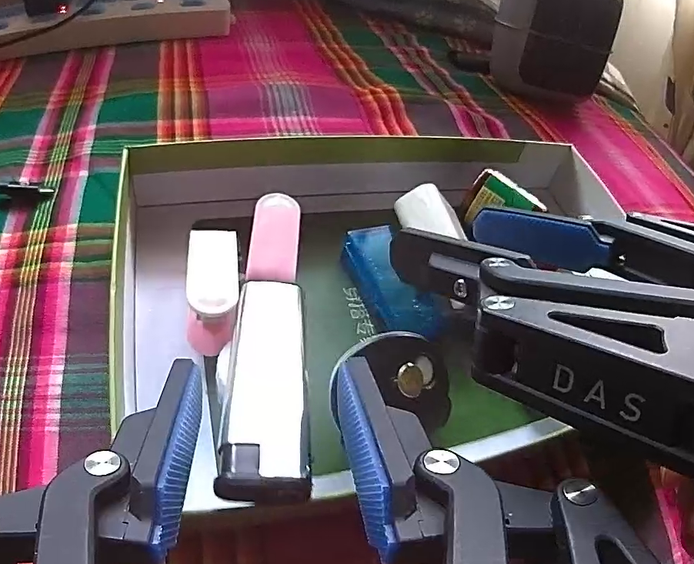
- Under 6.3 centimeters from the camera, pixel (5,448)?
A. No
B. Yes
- A.
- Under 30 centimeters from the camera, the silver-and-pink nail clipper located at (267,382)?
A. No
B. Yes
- B.
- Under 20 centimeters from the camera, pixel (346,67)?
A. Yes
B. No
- B.
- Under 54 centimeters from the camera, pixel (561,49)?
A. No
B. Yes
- B.
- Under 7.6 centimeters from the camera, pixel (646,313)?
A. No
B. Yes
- A.
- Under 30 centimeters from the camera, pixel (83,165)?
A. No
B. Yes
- B.
